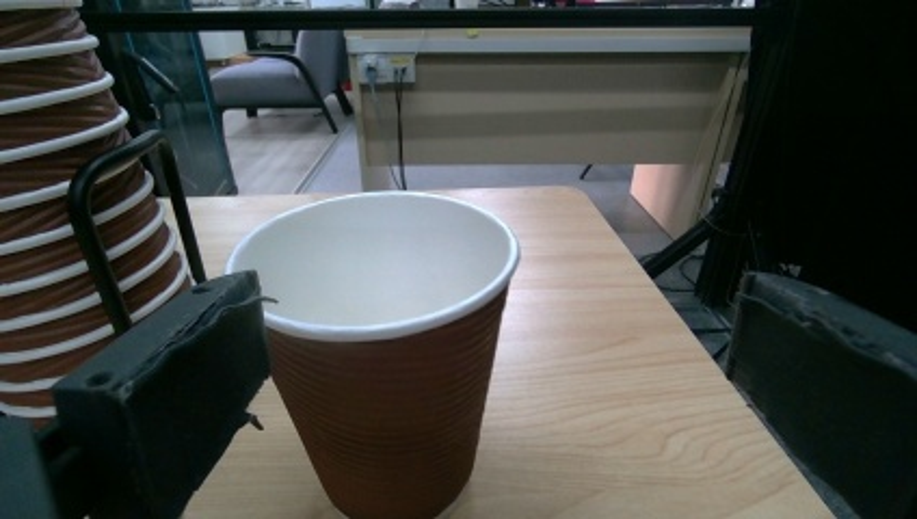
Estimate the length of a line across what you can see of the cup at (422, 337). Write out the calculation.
Physical span ≈ 7.4 cm
Edges: (281, 398), (502, 304)
Apparent span = sqrt((502 - 281)^2 + (398 - 304)^2) = 240 px
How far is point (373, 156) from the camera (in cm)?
153.7
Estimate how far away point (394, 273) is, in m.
0.198
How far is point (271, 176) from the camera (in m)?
2.467
